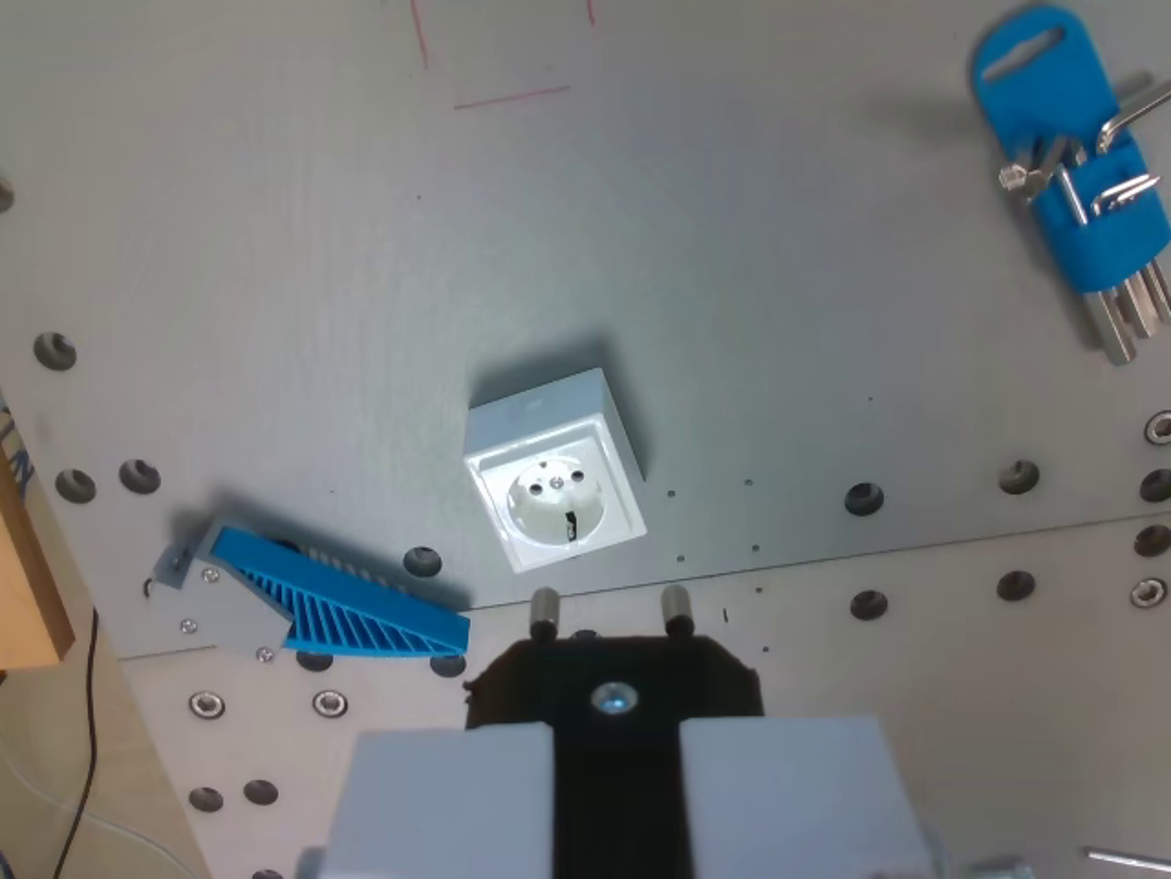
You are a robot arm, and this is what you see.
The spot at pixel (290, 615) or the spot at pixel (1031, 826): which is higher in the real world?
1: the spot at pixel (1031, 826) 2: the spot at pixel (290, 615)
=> 2
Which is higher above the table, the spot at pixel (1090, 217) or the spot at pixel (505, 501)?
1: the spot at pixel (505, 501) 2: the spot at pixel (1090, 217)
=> 1
